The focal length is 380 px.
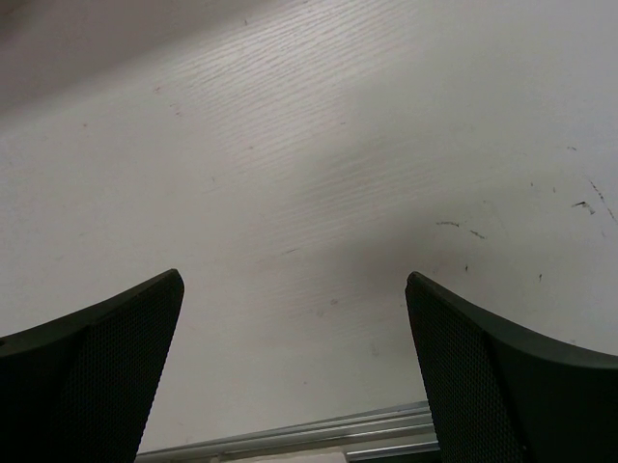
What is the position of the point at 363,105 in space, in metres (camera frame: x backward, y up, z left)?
(-0.247, 0.086, -0.035)

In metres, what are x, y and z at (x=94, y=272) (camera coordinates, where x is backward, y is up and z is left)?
(-0.316, -0.030, 0.181)

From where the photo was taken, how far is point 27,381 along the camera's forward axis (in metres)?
0.068

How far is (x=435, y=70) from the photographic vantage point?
9.23 inches

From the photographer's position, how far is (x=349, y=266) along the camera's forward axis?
0.282 metres

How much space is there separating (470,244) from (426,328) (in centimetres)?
16.1

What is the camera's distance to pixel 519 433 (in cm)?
7.0

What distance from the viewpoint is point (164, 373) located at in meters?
0.338

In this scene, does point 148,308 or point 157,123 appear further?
point 157,123

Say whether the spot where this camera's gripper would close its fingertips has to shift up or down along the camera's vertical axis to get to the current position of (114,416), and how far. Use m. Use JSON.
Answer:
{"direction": "down", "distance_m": 0.031}

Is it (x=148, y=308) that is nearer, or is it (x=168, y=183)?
(x=148, y=308)

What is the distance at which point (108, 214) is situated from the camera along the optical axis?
0.297 m

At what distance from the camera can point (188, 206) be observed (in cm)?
28.6

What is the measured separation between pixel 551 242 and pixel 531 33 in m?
0.133

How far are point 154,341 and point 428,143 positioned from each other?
0.203 m

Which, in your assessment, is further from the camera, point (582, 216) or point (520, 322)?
point (520, 322)

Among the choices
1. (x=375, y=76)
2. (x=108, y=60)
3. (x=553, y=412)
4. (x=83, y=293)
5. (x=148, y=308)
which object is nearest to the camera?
(x=553, y=412)

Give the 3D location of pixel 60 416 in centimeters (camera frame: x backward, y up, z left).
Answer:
(-7.7, -3.7, 5.1)

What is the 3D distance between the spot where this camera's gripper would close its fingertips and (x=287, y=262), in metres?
0.139

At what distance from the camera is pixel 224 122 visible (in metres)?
0.263

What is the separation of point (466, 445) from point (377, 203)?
0.617ft

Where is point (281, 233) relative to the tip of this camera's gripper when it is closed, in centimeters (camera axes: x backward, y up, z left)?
(-13.3, 1.9, 1.4)

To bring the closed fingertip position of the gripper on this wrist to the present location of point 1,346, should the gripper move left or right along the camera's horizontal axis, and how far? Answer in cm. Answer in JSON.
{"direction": "left", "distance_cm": 5.5}

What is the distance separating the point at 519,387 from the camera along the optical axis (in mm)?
70

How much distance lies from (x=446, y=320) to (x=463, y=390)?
0.062 ft

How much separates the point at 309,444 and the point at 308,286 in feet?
0.516

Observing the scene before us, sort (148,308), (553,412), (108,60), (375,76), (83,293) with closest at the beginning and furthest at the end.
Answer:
(553,412)
(148,308)
(375,76)
(108,60)
(83,293)
